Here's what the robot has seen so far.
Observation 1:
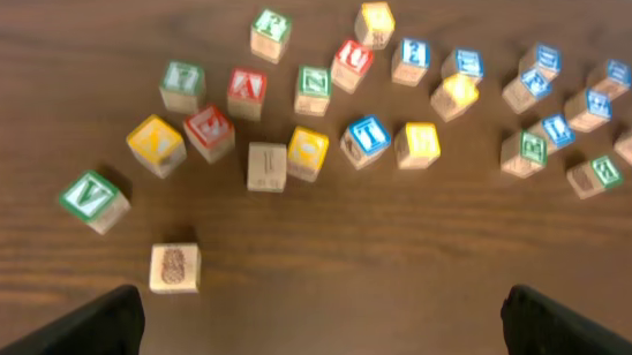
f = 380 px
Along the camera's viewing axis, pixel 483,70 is 387mm out.
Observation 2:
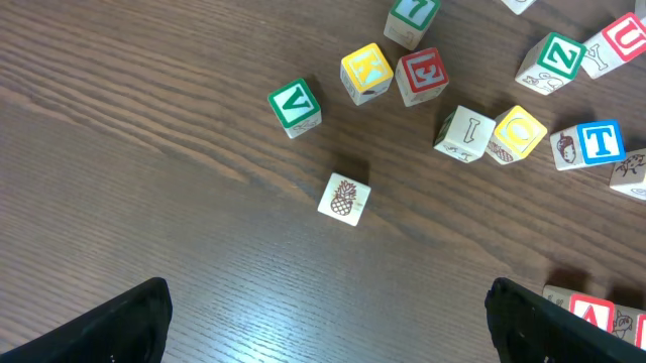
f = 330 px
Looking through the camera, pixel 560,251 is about 255mm away.
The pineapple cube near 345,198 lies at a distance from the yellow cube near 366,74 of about 94mm.
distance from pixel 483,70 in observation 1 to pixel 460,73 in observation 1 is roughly 29mm
